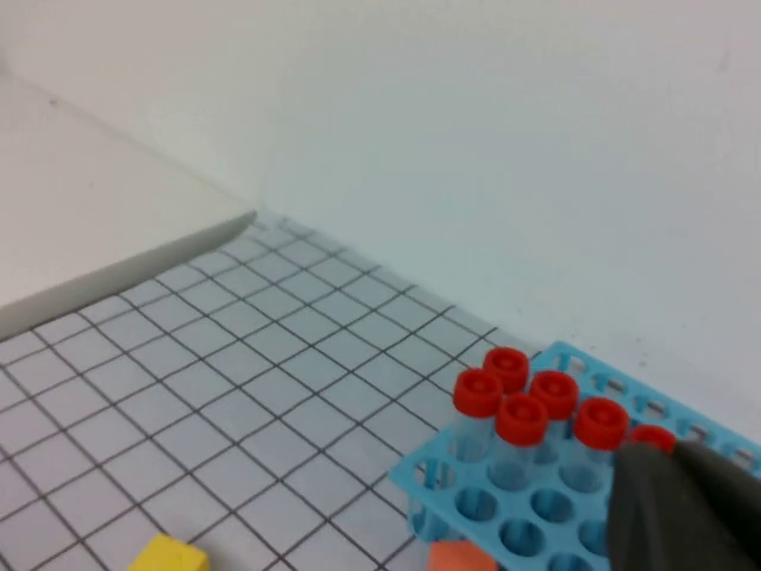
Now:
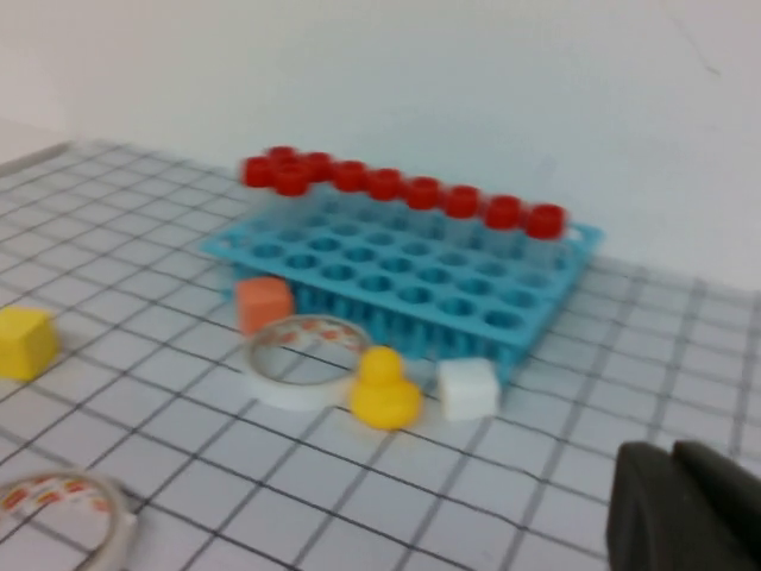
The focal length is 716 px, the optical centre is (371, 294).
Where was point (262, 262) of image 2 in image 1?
[469, 528]
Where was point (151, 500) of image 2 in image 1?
out of view
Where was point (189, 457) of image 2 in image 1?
out of view
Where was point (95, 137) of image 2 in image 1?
[282, 211]
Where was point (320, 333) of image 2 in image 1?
out of view
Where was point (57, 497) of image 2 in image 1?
out of view
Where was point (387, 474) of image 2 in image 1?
out of view
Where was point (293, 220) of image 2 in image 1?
[513, 456]
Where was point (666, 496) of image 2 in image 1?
on the gripper
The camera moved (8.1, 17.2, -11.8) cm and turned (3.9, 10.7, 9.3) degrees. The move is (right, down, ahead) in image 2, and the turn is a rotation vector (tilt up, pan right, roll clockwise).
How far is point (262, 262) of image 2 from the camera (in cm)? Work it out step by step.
Match in image 1: (469, 528)
Lens distortion: small
Corrected for the turn = (469, 528) rotated by (-3.9, -10.7, -9.3) degrees = (377, 571)
Parallax in y = 571 - 262 = 309 px
Pixels from centre = 571 - 294 = 277 px
Depth = (focal length · move down - pixels from centre · move ahead) / parallax = (716 · 17.2 - 277 · (-11.8)) / 309 = (12315.2 - (-3268.6)) / 309 = 15583.8 / 309 = 50.4 cm
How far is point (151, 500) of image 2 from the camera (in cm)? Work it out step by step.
Match in image 1: out of view, so can't triangulate
Depth by eye ≈ 38.2 cm
